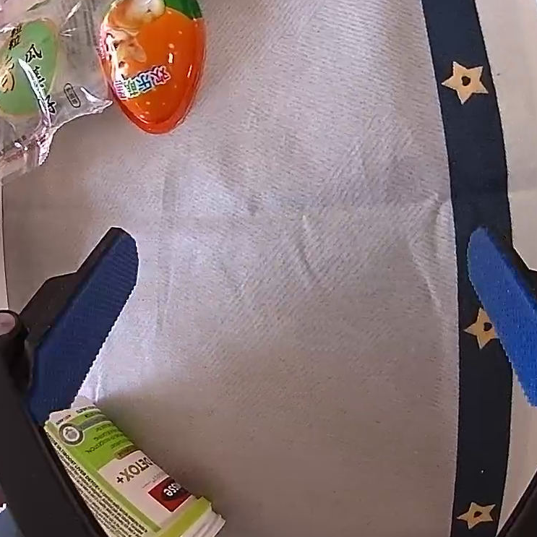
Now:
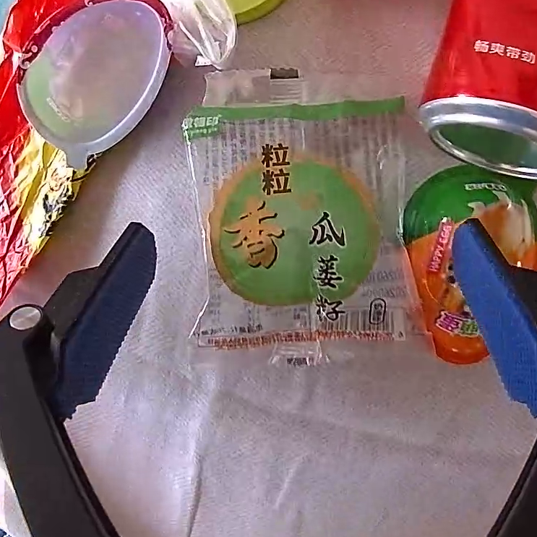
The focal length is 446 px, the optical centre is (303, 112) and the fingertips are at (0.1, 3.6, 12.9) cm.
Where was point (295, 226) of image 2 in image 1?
[18, 59]
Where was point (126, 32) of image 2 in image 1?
out of view
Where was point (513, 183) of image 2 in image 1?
out of view
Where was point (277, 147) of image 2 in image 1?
[18, 25]
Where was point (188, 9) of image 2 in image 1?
out of view
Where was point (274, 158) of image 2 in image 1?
[15, 31]
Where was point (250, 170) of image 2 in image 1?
[5, 43]
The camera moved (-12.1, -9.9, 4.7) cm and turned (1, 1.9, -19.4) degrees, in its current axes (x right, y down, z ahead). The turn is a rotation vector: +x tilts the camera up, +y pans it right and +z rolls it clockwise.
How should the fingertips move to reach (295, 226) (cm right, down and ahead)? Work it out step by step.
In image 1: (18, 59)
Lens distortion: too large to triangulate
Estimated depth ≈ 12.7 cm
Right of the camera = (x − centre x) × depth / focal length = (295 − 303) × 12.7 / 446 = -0.2 cm
Down from the camera = (y − centre y) × depth / focal length = (226 − 112) × 12.7 / 446 = 3.2 cm
From the fingertips = (right, down, depth) − fingertips = (-0.2, 3.2, 12.7) − (0.1, 3.6, 12.9) = (-0.3, -0.4, -0.2) cm
Between the fingers? yes
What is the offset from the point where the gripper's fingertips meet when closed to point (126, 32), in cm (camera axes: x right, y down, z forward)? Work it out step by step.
In image 1: out of view, so can't triangulate
Estimated depth ≈ 15.5 cm
Right of the camera ≈ -6.6 cm
Down from the camera ≈ -3.0 cm
From the fingertips = (right, down, depth) − fingertips = (-6.6, -3.0, 15.5) − (0.1, 3.6, 12.9) = (-6.7, -6.6, 2.6) cm
Between the fingers? no
